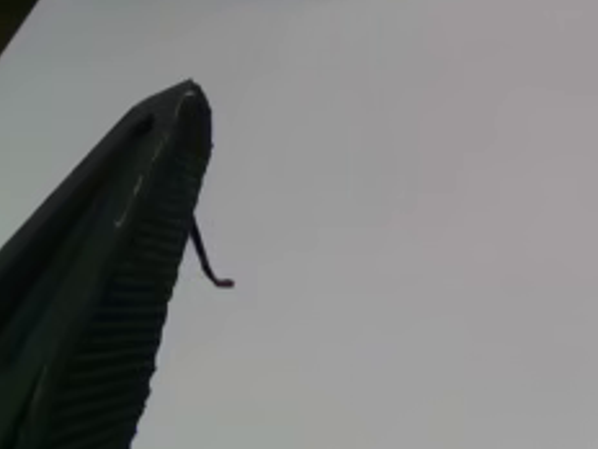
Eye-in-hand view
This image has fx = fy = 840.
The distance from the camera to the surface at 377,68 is 16.5 in.
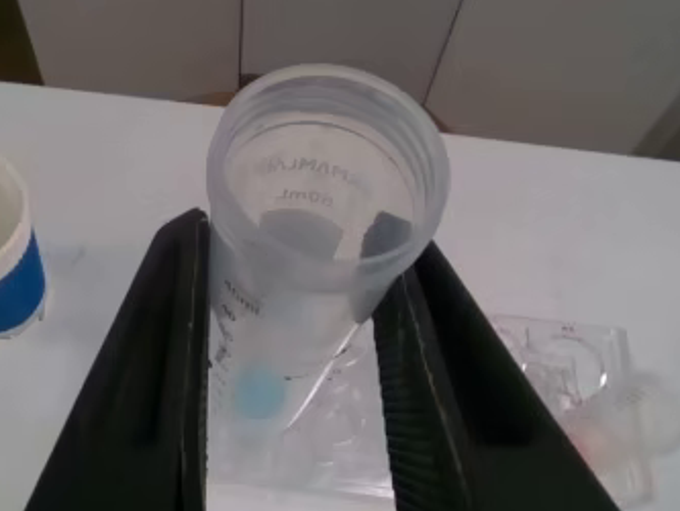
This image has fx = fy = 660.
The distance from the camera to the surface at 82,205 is 16.1 in.
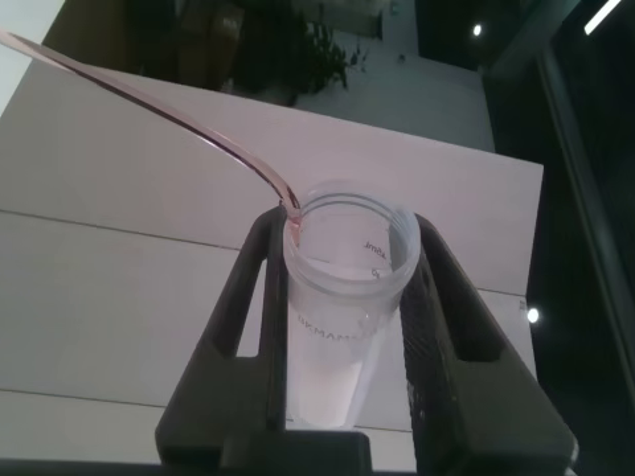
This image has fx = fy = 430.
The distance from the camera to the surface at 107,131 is 42.4 in.
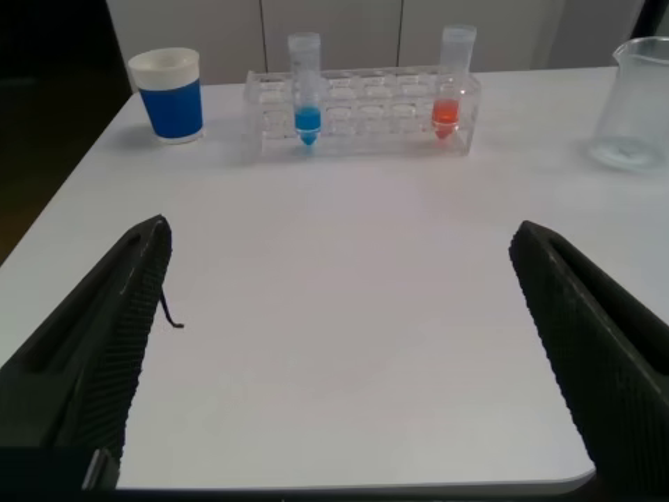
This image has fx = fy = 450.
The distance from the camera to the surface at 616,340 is 3.2 in.
